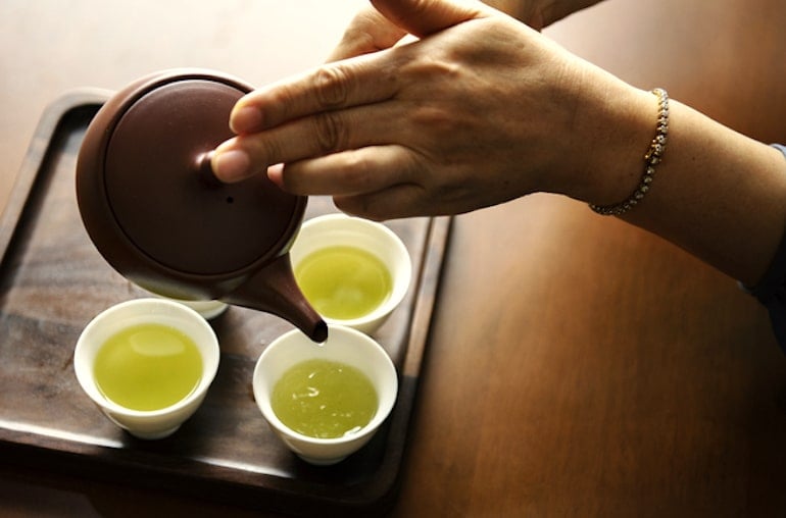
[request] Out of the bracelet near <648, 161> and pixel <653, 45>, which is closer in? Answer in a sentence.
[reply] The bracelet near <648, 161> is the nearer one.
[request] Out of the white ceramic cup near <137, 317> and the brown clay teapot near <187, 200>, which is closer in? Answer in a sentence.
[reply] The brown clay teapot is the nearer one.
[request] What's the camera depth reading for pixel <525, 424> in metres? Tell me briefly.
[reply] About 0.74 m.
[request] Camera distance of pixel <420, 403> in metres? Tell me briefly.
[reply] Approximately 0.75 m.
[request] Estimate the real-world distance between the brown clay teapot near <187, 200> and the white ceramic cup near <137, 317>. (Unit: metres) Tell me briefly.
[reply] Roughly 0.12 m.
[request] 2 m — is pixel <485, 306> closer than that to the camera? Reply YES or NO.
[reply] YES.
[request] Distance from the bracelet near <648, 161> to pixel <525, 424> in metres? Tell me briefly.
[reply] ~0.14 m
